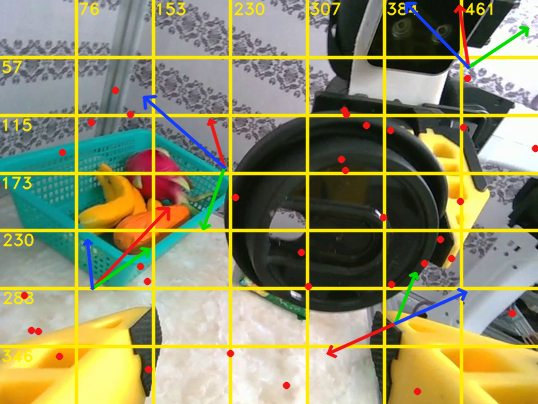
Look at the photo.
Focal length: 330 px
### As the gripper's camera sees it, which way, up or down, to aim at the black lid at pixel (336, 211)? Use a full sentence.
As shown by the wrist cam, the gripper reaches the black lid at pixel (336, 211) in aim by moving up.

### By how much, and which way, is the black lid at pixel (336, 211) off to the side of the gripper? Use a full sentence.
The TCP must translate sideways to align with the black lid at pixel (336, 211), by 2.6 cm to the right.

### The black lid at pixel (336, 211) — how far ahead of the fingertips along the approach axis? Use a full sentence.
Along the gripper's pointing direction, the black lid at pixel (336, 211) lies ahead of the fingertips by 3.9 cm.

